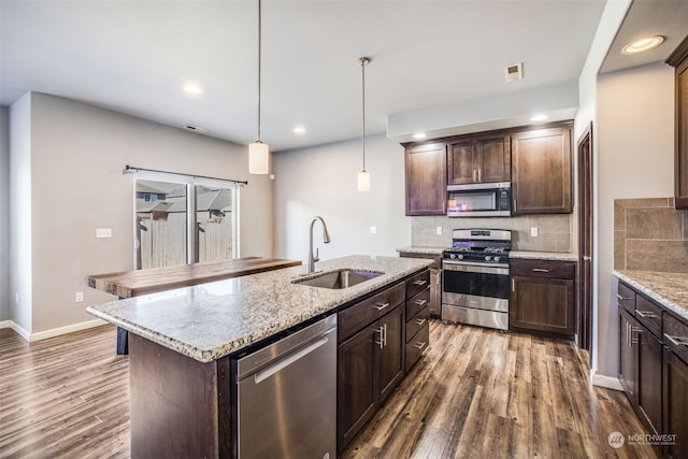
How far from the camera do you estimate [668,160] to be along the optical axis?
7.00 feet

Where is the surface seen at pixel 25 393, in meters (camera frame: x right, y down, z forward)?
(-2.38, 1.23, 2.28)

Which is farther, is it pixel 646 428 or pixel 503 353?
pixel 503 353

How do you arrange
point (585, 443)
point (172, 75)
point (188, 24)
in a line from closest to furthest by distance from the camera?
point (585, 443), point (188, 24), point (172, 75)

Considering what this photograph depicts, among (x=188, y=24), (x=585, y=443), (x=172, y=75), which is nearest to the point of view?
(x=585, y=443)

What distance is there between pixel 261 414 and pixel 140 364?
594 mm

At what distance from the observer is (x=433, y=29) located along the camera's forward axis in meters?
2.23

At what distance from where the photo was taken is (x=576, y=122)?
3219 millimetres

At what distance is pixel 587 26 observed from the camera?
2188 millimetres

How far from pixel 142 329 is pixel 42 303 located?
11.2 ft

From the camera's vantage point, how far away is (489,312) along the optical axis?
3.56m

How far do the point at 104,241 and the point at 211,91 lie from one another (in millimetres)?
2295

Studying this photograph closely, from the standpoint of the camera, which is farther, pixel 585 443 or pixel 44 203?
pixel 44 203

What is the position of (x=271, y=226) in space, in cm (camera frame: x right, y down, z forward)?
(-145, -6, 611)

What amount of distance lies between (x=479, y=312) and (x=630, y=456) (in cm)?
198

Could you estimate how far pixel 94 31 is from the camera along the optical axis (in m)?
2.22

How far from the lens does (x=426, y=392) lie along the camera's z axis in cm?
228

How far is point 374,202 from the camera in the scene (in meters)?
4.95

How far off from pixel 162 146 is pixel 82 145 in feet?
3.03

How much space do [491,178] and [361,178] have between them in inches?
73.8

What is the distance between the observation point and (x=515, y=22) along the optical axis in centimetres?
215

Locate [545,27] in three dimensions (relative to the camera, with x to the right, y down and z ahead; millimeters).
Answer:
(1452, -1456, 2207)

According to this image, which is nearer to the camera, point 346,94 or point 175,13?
point 175,13
